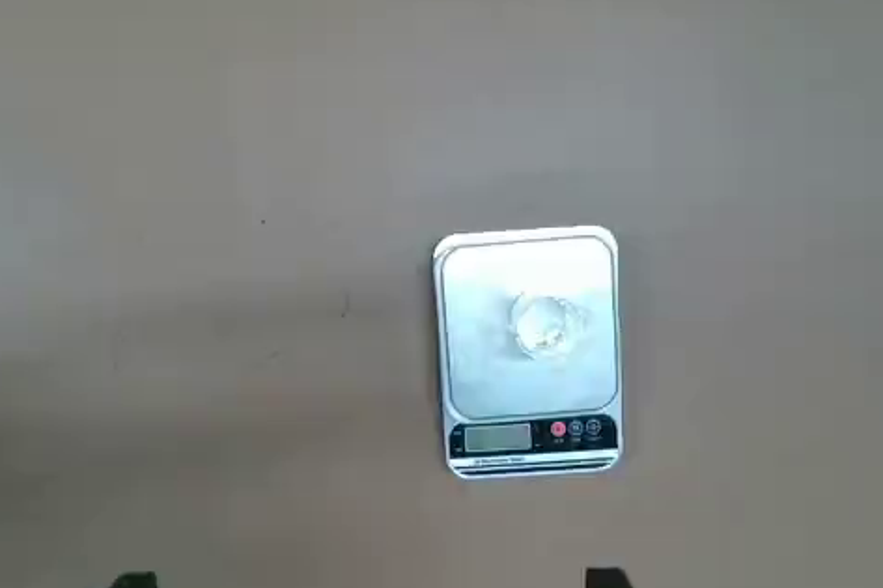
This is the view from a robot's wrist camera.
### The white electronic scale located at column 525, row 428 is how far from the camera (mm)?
The white electronic scale located at column 525, row 428 lies at roughly 590 mm from the camera.

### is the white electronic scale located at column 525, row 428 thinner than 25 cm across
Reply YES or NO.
YES.

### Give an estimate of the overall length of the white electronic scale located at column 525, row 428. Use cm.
End to end, the white electronic scale located at column 525, row 428 spans about 20.2 cm.

